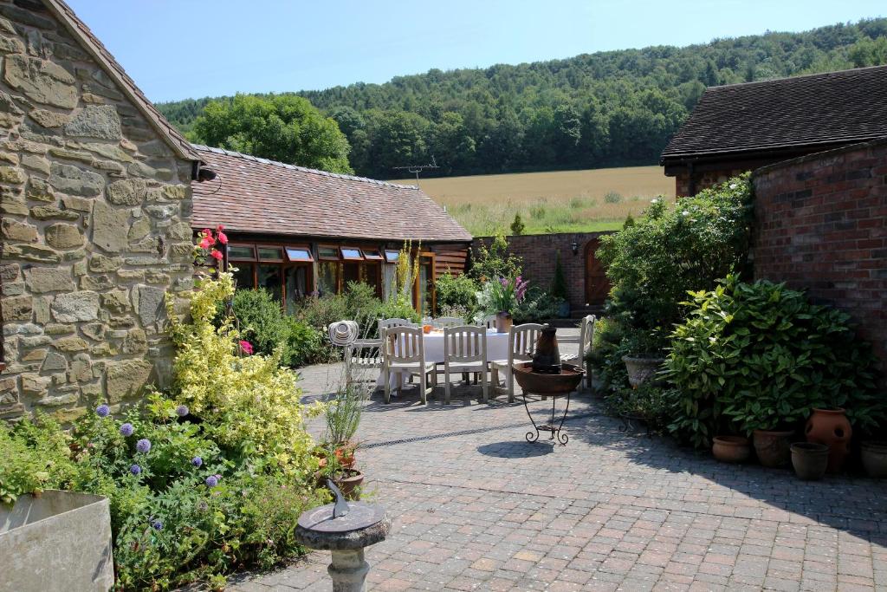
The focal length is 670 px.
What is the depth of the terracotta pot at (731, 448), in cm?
616.8
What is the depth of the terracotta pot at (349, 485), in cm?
500.0
